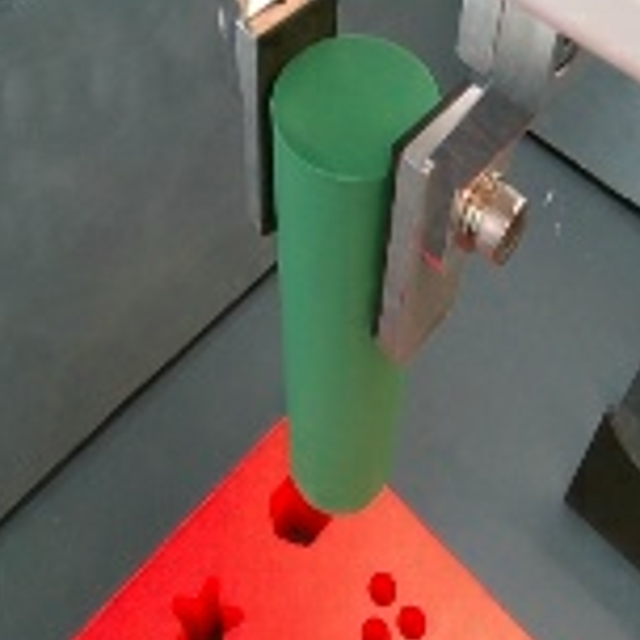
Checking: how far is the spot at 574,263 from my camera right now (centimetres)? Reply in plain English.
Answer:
Estimated at 54.9 cm.
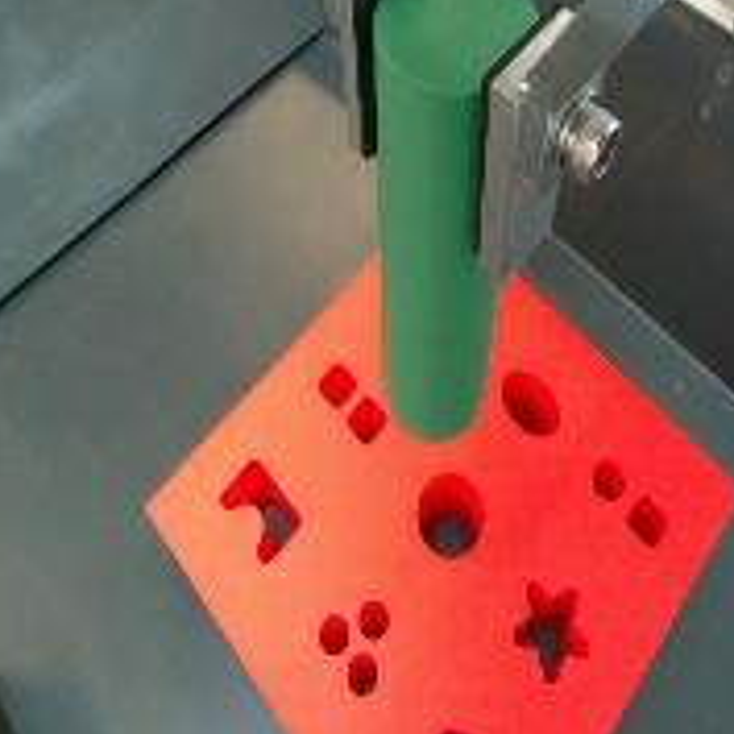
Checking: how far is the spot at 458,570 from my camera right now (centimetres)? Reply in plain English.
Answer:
Estimated at 33.4 cm.
